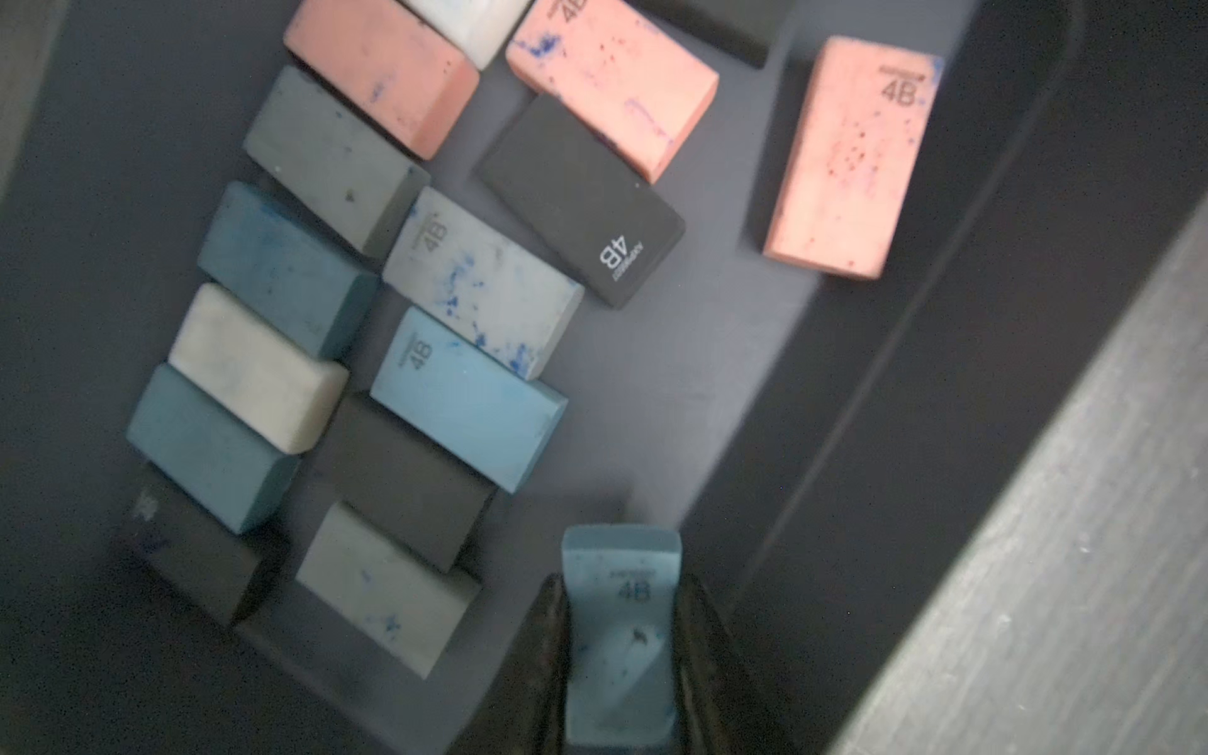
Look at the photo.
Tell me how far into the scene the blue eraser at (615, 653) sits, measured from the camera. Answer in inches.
About 3.3 inches from the camera.

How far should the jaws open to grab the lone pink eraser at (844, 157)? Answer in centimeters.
2.7 centimeters, roughly.

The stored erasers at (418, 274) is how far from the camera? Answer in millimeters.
It's about 103 millimeters away.

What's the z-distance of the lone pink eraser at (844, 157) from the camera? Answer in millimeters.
93 millimeters or so.

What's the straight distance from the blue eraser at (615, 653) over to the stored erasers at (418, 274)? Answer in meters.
Close to 0.091 meters.

